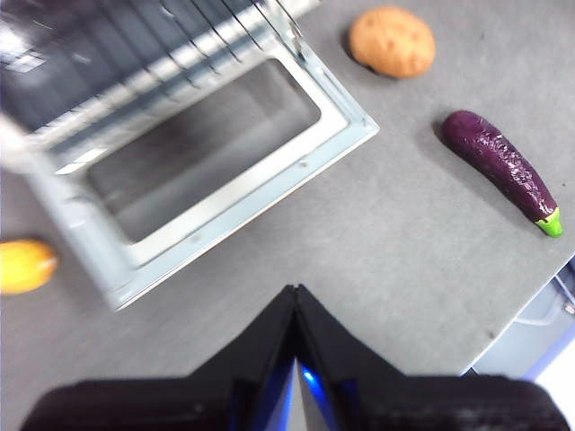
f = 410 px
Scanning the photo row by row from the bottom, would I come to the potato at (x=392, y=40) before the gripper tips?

No

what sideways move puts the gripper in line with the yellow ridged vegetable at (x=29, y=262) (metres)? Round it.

0.23 metres to the left

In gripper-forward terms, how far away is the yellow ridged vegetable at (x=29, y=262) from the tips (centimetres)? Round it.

22 centimetres

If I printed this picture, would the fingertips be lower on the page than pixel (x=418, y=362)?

No

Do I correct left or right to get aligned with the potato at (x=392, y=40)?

Right

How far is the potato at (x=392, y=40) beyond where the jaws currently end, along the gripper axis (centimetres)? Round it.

35 centimetres

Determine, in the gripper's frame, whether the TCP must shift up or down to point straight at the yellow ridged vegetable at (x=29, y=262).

Down

